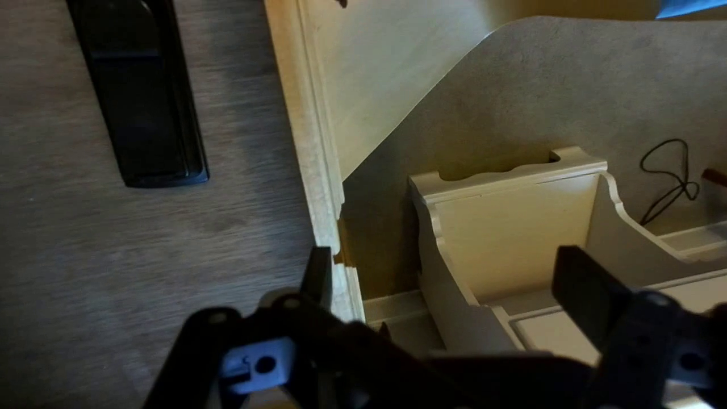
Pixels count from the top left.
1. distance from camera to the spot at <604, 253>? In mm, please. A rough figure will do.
1038
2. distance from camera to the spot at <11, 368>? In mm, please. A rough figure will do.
313
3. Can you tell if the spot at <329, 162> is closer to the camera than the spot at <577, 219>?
Yes.
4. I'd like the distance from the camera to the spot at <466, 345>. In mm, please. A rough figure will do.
866
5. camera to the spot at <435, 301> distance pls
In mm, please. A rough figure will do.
1037
